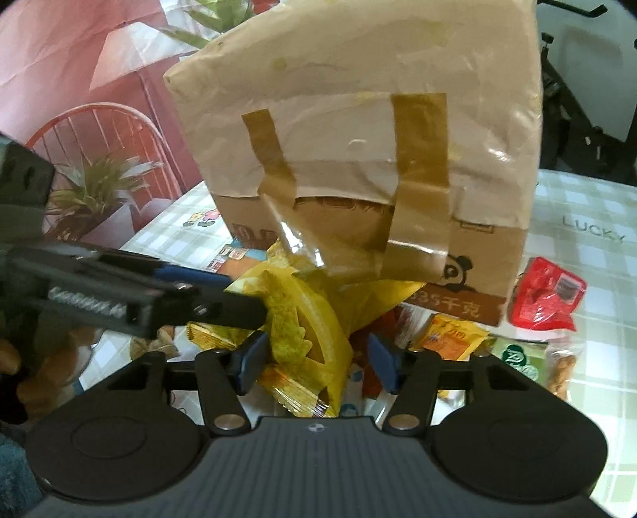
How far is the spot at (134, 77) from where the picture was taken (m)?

0.443

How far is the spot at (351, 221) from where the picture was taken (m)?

0.198

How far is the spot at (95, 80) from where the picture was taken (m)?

0.377

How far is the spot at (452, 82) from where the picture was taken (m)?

0.104

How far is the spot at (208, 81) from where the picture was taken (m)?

0.176

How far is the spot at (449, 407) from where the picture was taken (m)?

0.155

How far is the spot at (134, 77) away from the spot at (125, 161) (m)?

0.188

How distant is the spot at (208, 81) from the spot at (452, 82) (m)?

0.165

